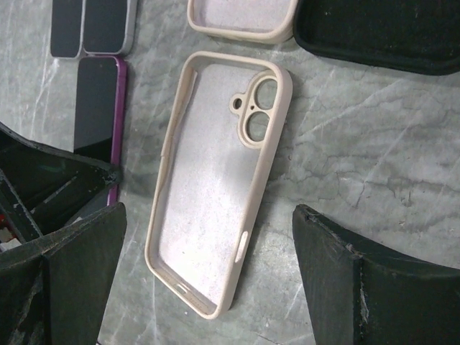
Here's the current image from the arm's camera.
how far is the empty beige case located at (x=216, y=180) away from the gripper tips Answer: 4.2 cm
